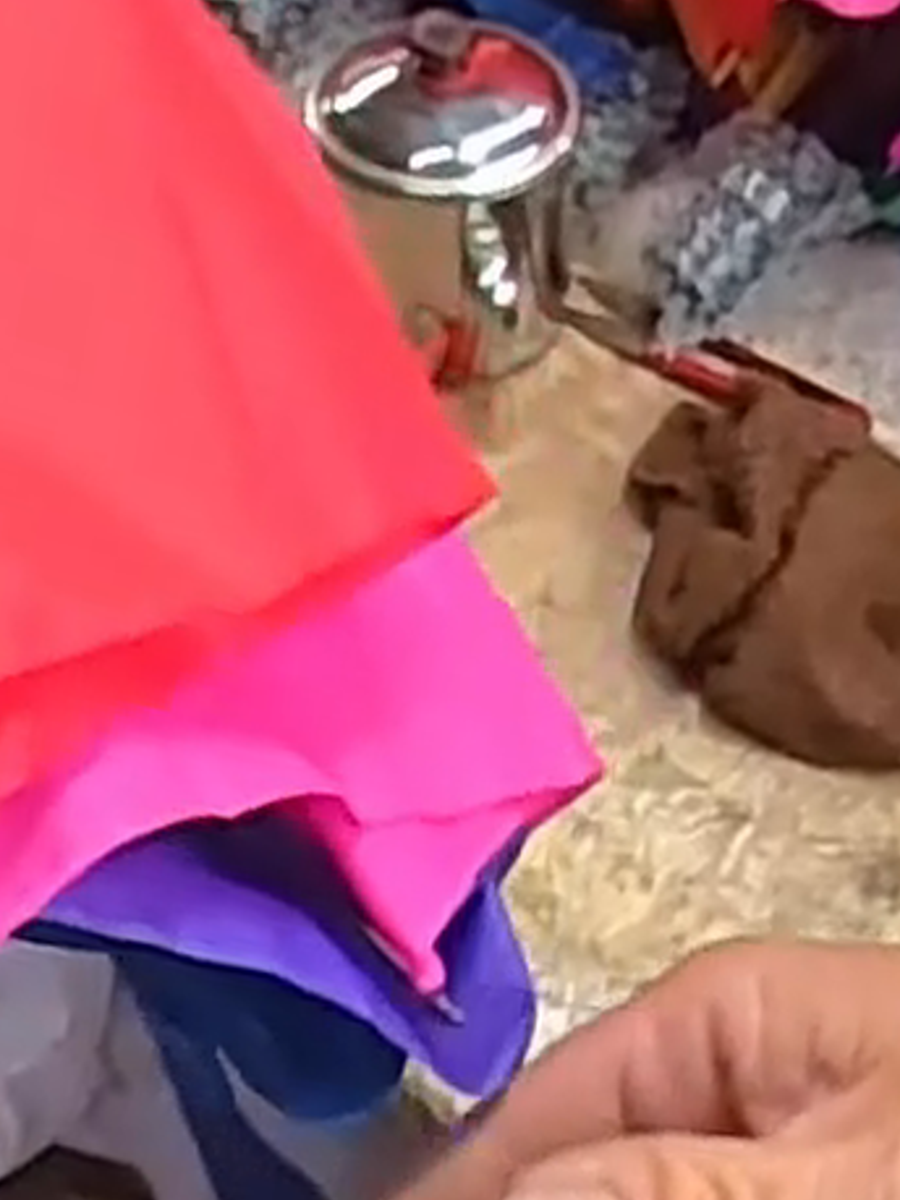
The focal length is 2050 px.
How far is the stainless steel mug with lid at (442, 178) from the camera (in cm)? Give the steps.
Edge pixels: (380, 27), (540, 356)
Actual size ≈ 11.4 cm
Size in the image = √((540 - 380)² + (356 - 27)²) = 366 px
Depth = focal length · actual size / size in the image = 2050 · 11.4 / 366 = 63.9 cm
